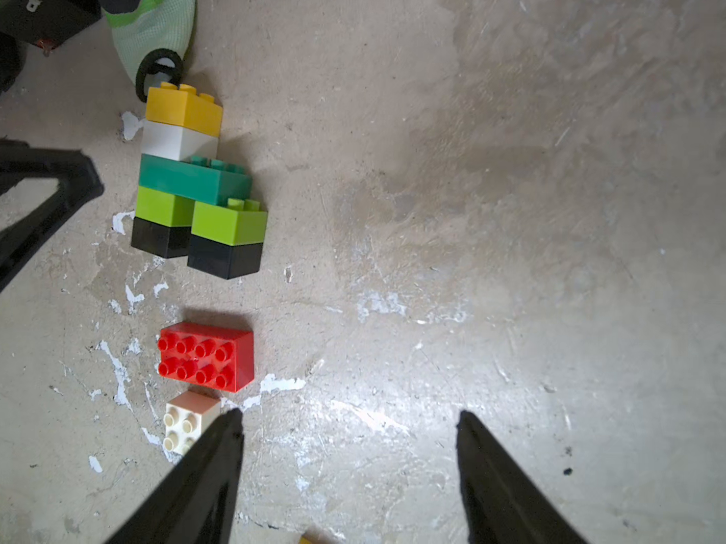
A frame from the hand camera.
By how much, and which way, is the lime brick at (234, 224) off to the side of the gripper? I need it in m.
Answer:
The side offset from the fingertips to the lime brick at (234, 224) works out to 0.063m left.
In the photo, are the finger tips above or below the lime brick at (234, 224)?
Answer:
In the photo, the finger tips are below the lime brick at (234, 224).
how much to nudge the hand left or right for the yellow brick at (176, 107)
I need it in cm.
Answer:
In the left-right direction, the yellow brick at (176, 107) is displaced from the claw by 10.2cm left.
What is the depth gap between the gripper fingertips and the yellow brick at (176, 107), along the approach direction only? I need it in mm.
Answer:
Looking down the gripper's axis, the fingertips are behind the yellow brick at (176, 107) by 156mm.
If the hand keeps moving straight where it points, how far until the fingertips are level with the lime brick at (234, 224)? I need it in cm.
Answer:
The forward offset of the lime brick at (234, 224) from the gripper's fingertips along the gripper's pointing direction is 11.8cm.
